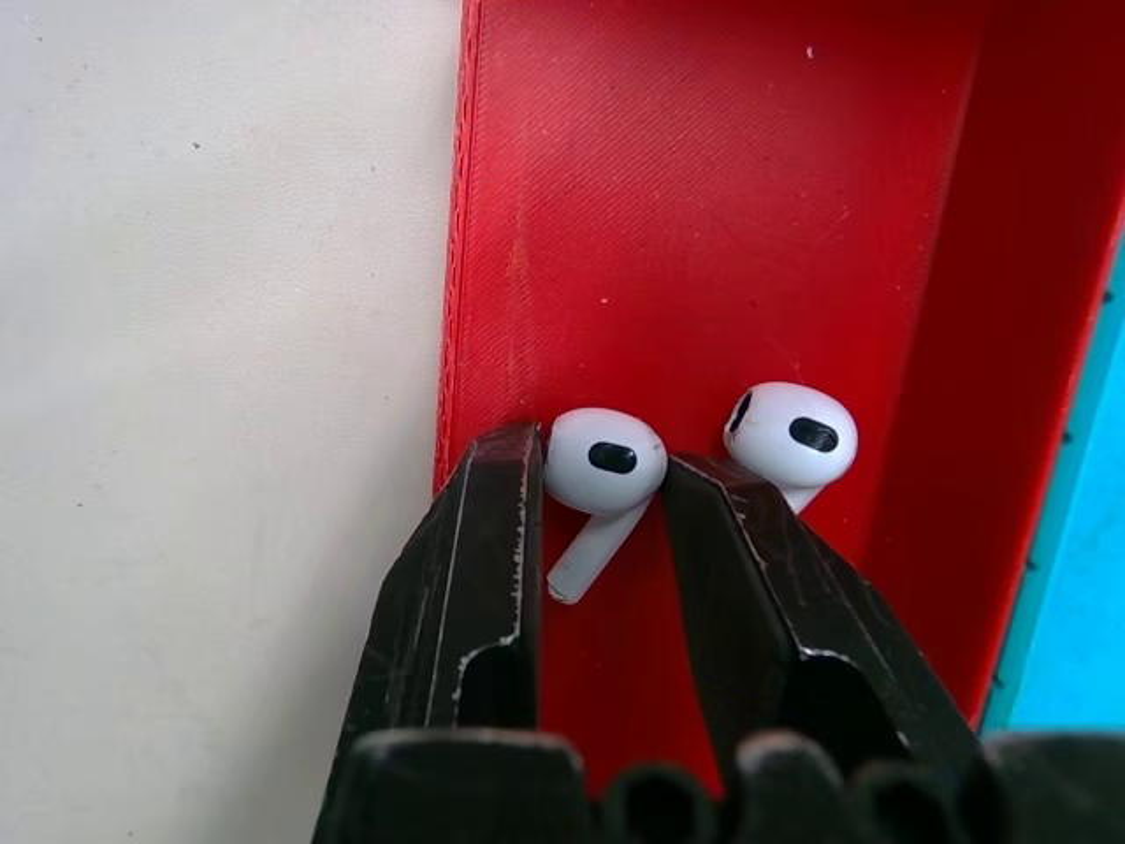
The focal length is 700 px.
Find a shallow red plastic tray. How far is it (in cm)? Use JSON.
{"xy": [856, 201], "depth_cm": 10.1}
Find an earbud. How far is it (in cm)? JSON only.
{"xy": [607, 461], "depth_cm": 9.1}
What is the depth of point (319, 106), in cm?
9.6
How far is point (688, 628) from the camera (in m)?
0.09
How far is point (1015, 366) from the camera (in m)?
0.09
